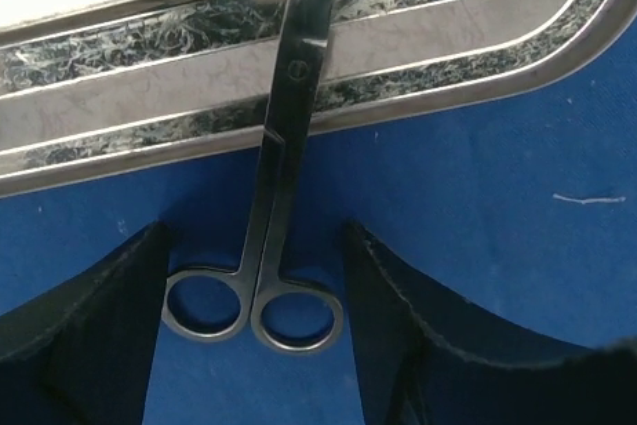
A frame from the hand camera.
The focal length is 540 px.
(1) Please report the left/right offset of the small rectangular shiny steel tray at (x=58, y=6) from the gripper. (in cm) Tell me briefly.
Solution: It comes to 4.6 cm to the left.
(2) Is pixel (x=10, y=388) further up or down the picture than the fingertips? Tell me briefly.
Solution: Pixel (x=10, y=388) is further down in the picture.
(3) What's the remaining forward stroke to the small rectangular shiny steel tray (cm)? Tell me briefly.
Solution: Close to 2.9 cm.
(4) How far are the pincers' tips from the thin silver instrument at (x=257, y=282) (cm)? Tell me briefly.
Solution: Something like 1.4 cm.
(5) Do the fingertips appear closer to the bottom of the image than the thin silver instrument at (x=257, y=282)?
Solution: No.
